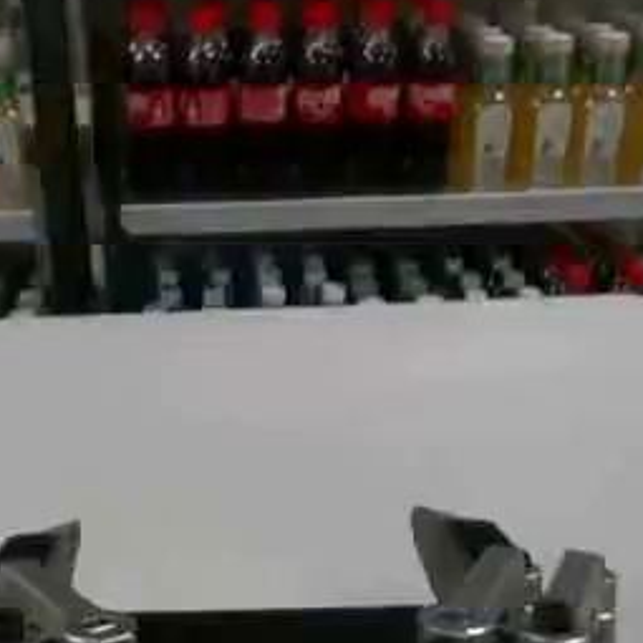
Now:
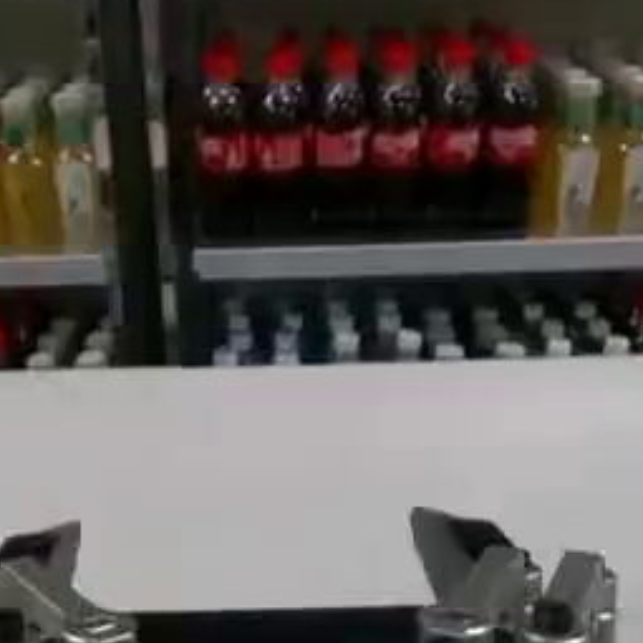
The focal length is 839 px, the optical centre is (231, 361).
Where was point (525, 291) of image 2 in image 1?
[446, 245]
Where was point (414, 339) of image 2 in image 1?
[339, 292]
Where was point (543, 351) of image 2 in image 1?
[461, 302]
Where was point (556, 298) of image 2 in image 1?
[474, 252]
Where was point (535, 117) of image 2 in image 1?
[453, 74]
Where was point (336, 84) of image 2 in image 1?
[260, 40]
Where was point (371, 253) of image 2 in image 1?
[296, 208]
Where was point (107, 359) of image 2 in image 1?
[38, 316]
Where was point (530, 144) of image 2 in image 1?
[448, 101]
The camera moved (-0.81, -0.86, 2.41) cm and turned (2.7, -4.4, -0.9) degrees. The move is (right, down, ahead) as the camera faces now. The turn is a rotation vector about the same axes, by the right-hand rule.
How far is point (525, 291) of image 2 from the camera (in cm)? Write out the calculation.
In image 1: (446, 245)
Lens distortion: small
Without the rotation = (446, 245) rotated by (-2.7, 4.4, 0.9) degrees = (516, 287)
Shift in x = 516 - 525 = -9 px, too small to triangulate
Estimated depth: about 128.1 cm
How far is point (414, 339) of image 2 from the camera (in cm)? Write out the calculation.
In image 1: (339, 292)
Lens distortion: small
Without the rotation = (339, 292) rotated by (-2.7, 4.4, 0.9) degrees = (406, 333)
Shift in x = 406 - 414 = -8 px, too small to triangulate
Estimated depth: about 110.5 cm
